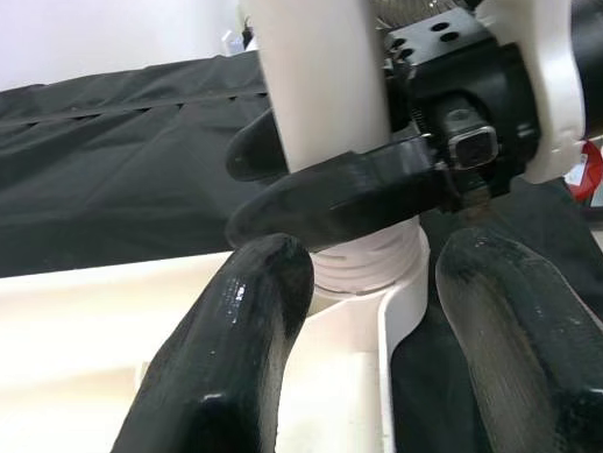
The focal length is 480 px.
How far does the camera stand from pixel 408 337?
191 millimetres

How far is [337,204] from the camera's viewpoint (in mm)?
128

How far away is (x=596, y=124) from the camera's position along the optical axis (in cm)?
14.4

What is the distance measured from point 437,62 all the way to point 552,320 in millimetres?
94

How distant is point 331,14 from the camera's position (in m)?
0.126

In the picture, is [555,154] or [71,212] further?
[71,212]

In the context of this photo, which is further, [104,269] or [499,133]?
[104,269]

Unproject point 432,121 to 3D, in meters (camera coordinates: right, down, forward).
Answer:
(0.037, -0.030, 0.132)

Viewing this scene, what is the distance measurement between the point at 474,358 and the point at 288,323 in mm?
34

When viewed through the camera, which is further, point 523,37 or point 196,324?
point 523,37

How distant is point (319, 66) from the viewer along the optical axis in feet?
0.434

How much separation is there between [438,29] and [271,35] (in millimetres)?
56

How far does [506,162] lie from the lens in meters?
0.137

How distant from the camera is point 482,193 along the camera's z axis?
0.135 m

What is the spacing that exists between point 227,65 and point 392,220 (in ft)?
1.378

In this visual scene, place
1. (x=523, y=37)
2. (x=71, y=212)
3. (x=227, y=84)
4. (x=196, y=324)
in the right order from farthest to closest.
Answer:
1. (x=227, y=84)
2. (x=71, y=212)
3. (x=523, y=37)
4. (x=196, y=324)

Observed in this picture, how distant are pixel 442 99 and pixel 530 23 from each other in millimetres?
29

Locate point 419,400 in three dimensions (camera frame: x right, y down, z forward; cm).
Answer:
(4.3, 6.3, 16.8)

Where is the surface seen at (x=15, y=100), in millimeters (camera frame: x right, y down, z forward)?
(-305, -135, 523)

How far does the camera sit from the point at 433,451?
0.153 m

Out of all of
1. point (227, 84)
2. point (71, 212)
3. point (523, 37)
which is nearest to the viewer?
point (523, 37)

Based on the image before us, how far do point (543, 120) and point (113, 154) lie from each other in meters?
0.338

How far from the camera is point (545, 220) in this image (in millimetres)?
234
